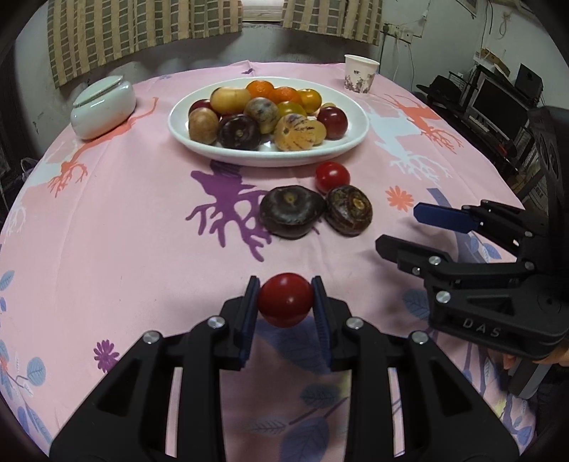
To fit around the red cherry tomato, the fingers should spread 3 centimeters.
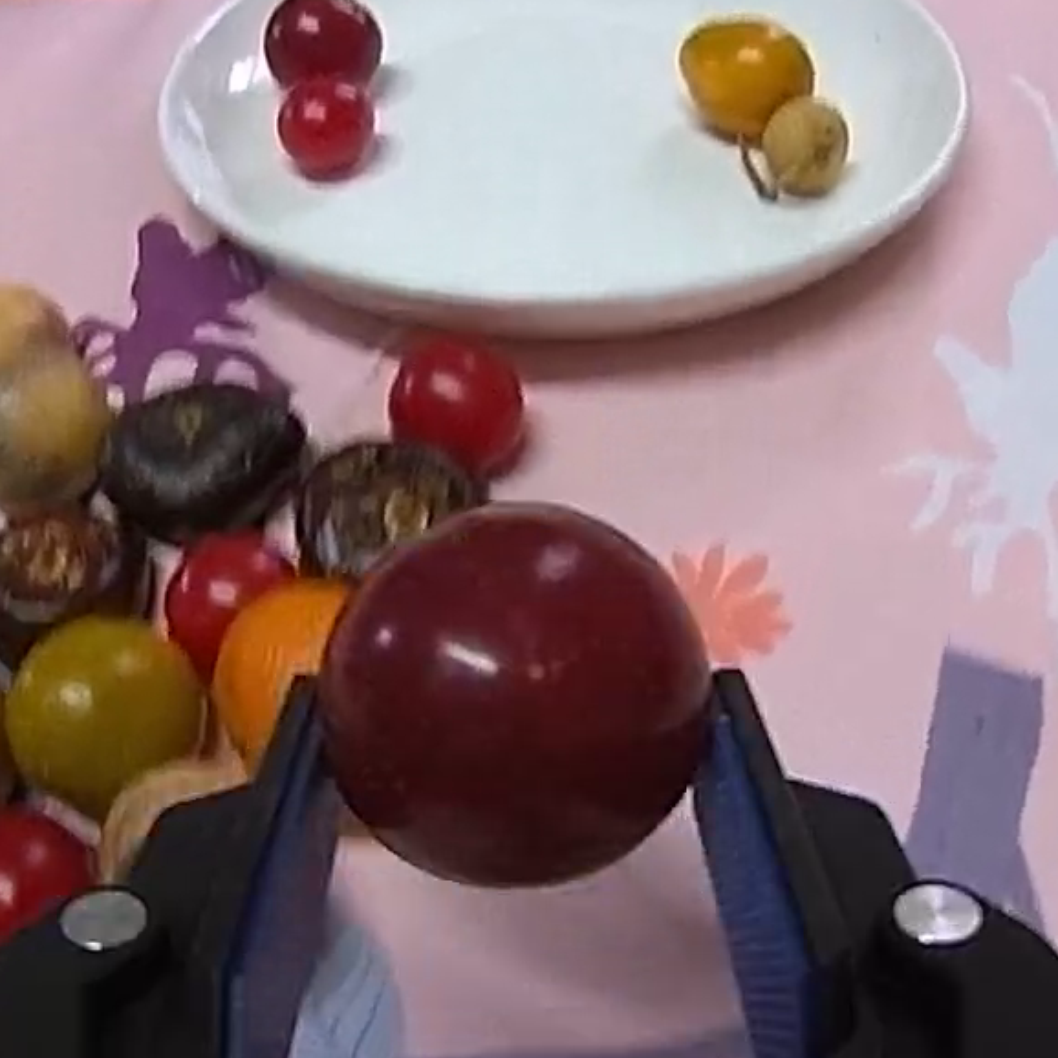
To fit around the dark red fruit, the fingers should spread 4 centimeters.
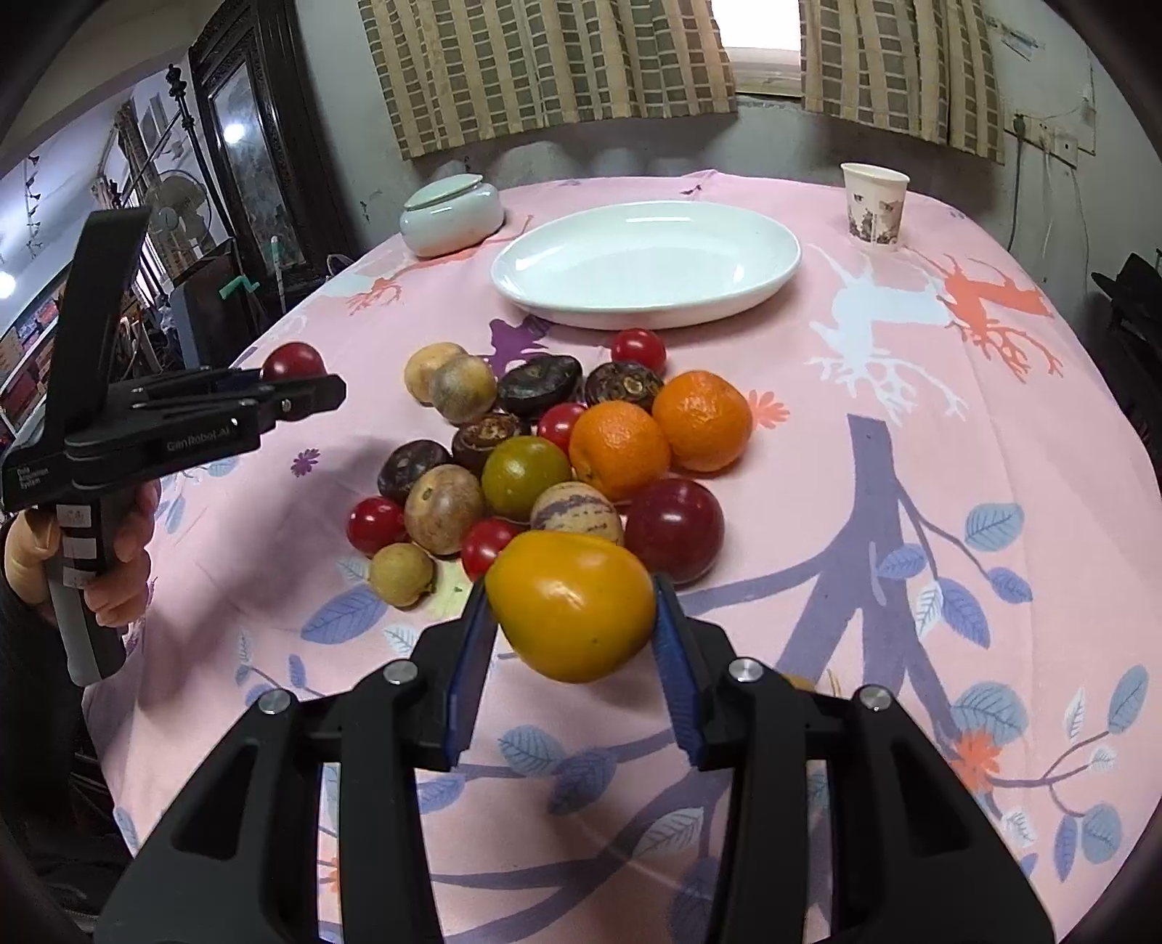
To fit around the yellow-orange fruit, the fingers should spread 4 centimeters.
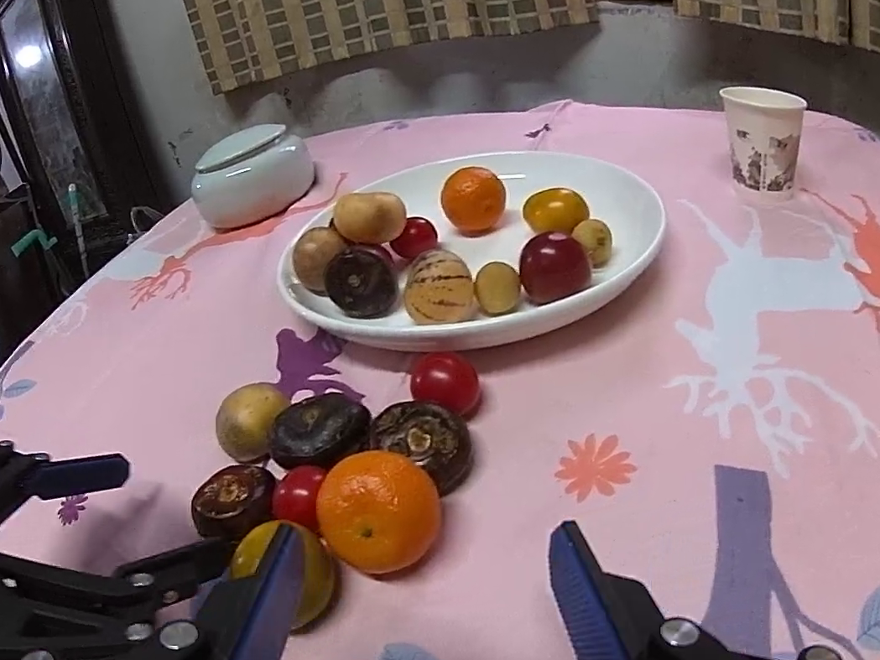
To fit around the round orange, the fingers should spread 5 centimeters.
